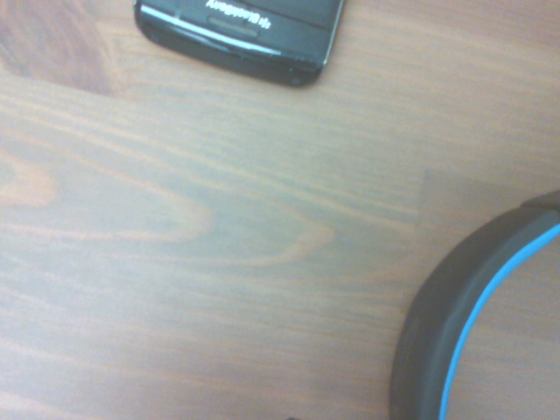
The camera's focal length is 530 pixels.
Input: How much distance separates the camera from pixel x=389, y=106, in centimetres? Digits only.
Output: 16.7
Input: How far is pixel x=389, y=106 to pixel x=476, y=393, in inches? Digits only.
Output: 3.7
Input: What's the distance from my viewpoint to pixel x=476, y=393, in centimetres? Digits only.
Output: 16.5
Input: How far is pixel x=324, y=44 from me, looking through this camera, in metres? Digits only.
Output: 0.154
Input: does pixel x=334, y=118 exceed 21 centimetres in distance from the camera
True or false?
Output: false
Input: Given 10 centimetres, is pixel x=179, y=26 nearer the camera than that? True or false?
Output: false
